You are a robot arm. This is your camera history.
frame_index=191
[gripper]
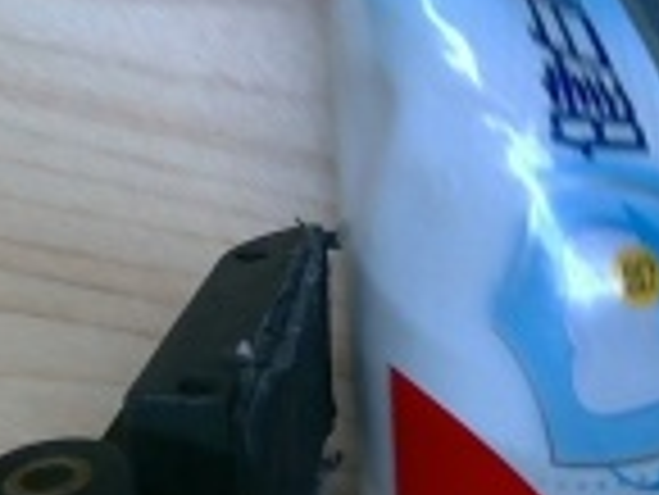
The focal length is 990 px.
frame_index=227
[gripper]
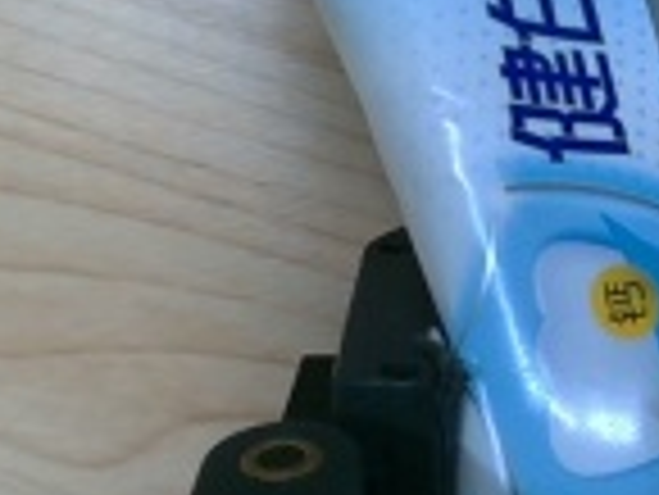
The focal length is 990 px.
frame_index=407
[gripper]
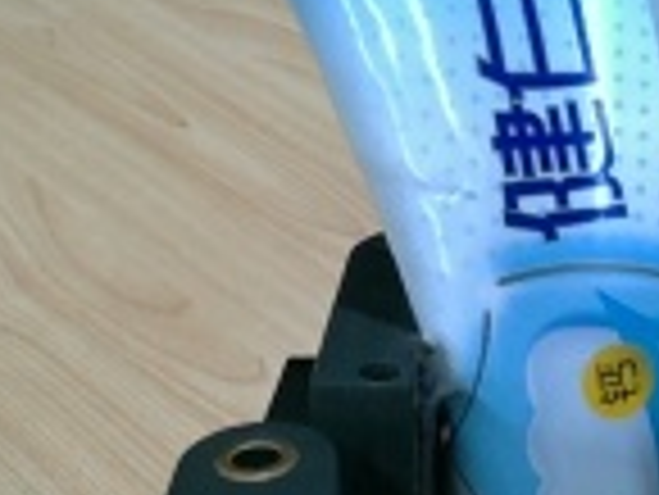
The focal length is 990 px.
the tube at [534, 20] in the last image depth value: 3.3 inches
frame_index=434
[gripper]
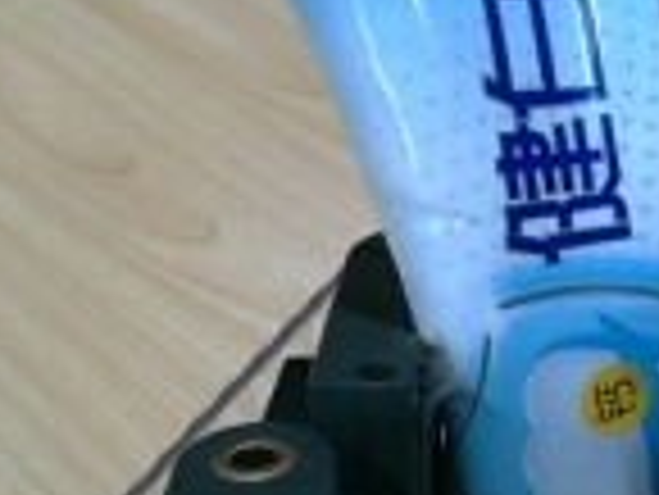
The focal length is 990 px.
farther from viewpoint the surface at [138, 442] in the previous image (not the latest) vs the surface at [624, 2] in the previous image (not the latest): the surface at [138, 442] in the previous image (not the latest)
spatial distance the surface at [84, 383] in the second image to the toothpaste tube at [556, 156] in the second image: 2.5 inches
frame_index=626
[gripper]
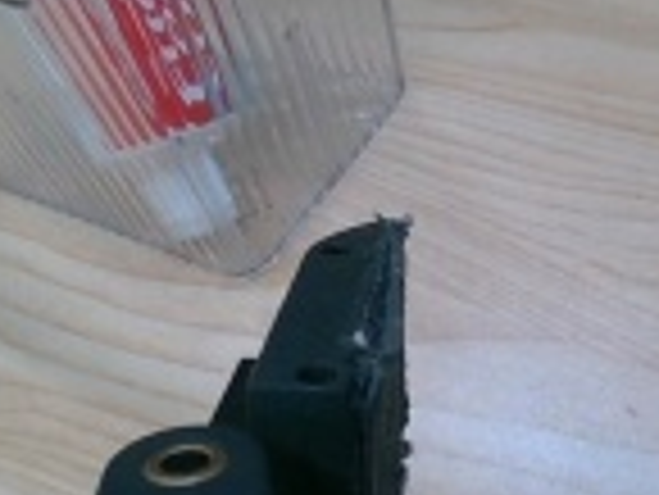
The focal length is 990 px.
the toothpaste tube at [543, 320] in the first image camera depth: 2.9 inches
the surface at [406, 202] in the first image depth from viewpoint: 3.1 inches
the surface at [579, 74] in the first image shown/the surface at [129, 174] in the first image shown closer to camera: the surface at [579, 74] in the first image shown
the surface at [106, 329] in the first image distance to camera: 4.9 inches
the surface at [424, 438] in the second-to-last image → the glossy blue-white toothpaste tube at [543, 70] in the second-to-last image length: 1.3 inches
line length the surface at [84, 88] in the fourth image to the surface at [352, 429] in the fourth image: 11.7 inches
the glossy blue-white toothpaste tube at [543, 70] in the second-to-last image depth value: 3.2 inches
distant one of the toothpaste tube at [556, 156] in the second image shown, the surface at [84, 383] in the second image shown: the surface at [84, 383] in the second image shown
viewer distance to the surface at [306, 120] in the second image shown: 4.9 inches
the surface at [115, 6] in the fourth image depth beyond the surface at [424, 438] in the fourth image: 11.7 inches
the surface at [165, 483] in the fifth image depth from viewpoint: 2.8 inches
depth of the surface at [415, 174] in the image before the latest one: 3.3 inches
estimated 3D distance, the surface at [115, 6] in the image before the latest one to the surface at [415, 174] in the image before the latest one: 12.4 inches
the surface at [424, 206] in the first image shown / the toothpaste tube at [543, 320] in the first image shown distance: 0.5 inches
